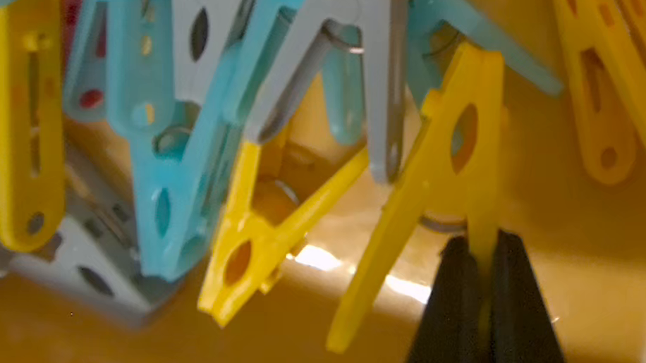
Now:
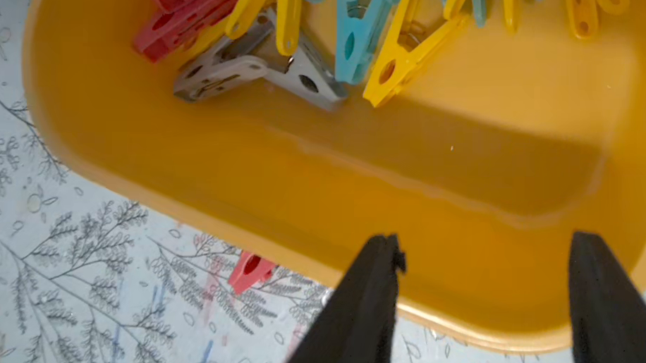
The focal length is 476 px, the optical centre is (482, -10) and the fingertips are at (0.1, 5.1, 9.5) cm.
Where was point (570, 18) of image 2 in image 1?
[583, 139]
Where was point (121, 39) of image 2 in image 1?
out of view
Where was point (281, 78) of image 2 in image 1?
[44, 271]
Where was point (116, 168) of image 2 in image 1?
out of view
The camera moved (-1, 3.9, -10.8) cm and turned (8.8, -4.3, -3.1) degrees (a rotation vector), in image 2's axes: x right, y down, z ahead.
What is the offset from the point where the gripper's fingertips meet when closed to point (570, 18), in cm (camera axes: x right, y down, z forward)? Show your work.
Match in image 1: (583, 139)
Lens distortion: small
Corrected for the turn = (583, 139) rotated by (-8.8, 4.3, 3.1) degrees = (618, 235)
Disparity in y = 235 - 18 = 217 px
Pixels from centre = 235 - (-10) = 245 px
Depth = (focal length * move down - pixels from centre * move ahead) / disparity = (476 * 3.9 - 245 * (-10.8)) / 217 = (1856.4 - (-2646)) / 217 = 4502.4 / 217 = 20.7 cm
Right of the camera = (x - centre x) * depth / focal length = (570 - 482) * 20.7 / 476 = 3.8 cm
Down from the camera = (y - centre y) * depth / focal length = (18 - (-10)) * 20.7 / 476 = 1.2 cm
From the fingertips = (right, down, depth) - fingertips = (3.8, 1.2, 20.7) - (0.1, 5.1, 9.5) = (3.7, -3.9, 11.2) cm
Is that point where the fingertips would close? no
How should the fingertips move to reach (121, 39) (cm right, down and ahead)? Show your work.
Match in image 1: out of view, so can't triangulate
Depth by eye ~ 21.6 cm
Right of the camera ~ -16.4 cm
Down from the camera ~ 2.0 cm
From the fingertips = (right, down, depth) - fingertips = (-16.4, 2.0, 21.6) - (0.1, 5.1, 9.5) = (-16.5, -3.1, 12.1) cm
Is that point where the fingertips would close? no
